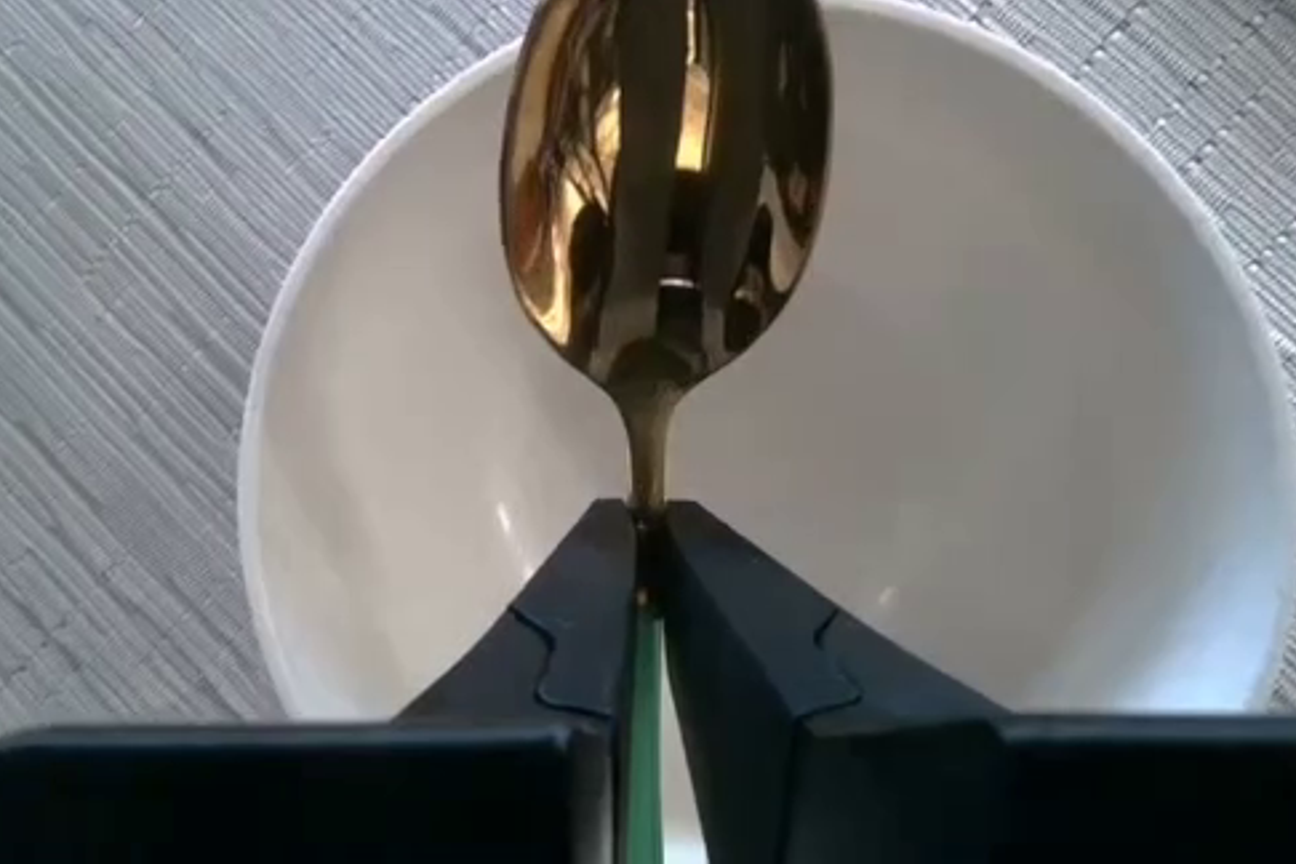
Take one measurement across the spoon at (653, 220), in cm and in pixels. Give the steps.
Actual span ~ 3.6 cm
Edge pixels: (503, 209), (814, 232)
Span in pixels = sqrt((814 - 503)**2 + (232 - 209)**2) = 312 px
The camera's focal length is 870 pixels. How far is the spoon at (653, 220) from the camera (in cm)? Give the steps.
Distance from the camera = focal length * actual span / span in pixels = 870 * 3.6 / 312 = 10.0 cm
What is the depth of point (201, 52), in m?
0.212
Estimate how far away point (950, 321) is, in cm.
18.3
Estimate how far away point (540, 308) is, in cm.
10.0
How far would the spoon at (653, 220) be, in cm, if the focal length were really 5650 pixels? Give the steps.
Distance from the camera = focal length * actual span / span in pixels = 5650 * 3.6 / 312 = 65.2 cm
